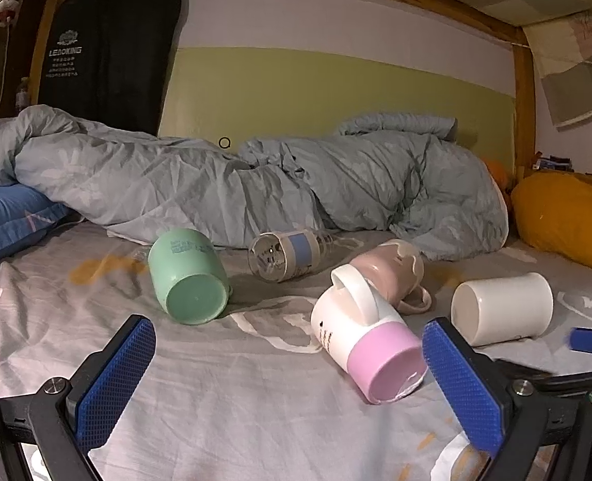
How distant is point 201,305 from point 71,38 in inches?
42.12

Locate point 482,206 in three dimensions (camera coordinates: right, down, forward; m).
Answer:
(0.540, -0.091, 0.800)

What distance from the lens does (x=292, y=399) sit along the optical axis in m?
0.228

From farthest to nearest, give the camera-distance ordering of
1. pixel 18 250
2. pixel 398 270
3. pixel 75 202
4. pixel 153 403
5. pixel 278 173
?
pixel 278 173
pixel 75 202
pixel 18 250
pixel 398 270
pixel 153 403

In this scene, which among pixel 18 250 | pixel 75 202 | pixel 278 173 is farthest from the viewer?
pixel 278 173

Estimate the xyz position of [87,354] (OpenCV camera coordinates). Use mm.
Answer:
(-182, 103, 223)

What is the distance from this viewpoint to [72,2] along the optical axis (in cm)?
66.8

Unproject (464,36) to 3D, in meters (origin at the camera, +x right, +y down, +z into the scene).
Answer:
(0.713, -0.837, 0.983)

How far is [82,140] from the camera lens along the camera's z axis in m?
0.531

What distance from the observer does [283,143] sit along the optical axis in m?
0.769

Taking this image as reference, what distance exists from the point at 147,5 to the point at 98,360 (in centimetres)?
113.8

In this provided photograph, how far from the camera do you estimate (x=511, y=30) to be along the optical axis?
941 mm

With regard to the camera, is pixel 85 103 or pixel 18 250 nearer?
pixel 18 250

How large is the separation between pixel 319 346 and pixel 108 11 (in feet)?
3.822

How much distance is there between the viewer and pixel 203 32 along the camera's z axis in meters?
0.875

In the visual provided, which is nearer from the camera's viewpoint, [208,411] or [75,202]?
[208,411]

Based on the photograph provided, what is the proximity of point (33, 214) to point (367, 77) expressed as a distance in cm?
107.3

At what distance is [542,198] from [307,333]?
82.4cm

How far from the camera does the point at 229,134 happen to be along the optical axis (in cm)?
98.7

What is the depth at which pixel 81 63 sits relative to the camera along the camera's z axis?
75.6 centimetres

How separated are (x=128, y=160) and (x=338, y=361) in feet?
1.824

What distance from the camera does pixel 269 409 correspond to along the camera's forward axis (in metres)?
0.215
